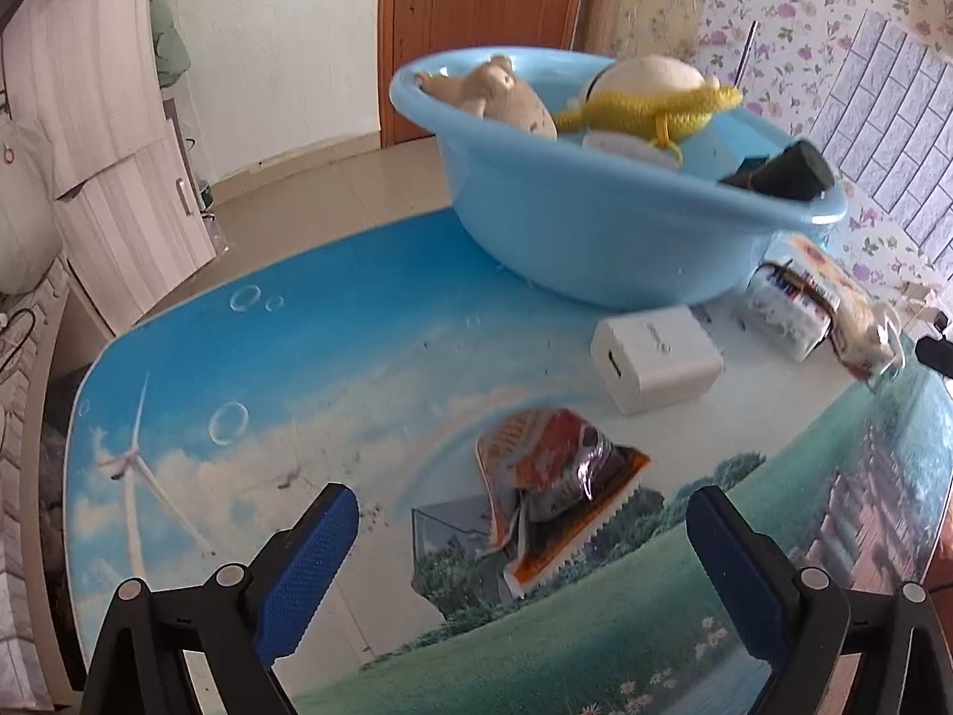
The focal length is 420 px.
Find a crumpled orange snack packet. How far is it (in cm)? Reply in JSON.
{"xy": [558, 486], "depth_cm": 11.3}
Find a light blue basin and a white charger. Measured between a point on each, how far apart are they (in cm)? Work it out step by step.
Light blue basin: pixel (586, 223), depth ~ 14.7 cm
White charger: pixel (653, 358), depth ~ 15.6 cm
Offset across the image ~ 5.7 cm
Depth offset = 15.6 - 14.7 = 0.9 cm
Distance = sqrt(offset across the image**2 + depth offset**2) = sqrt(5.7**2 + 0.9**2) = 5.8 cm
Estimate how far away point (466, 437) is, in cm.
15.6
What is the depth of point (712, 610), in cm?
12.0
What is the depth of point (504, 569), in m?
0.127
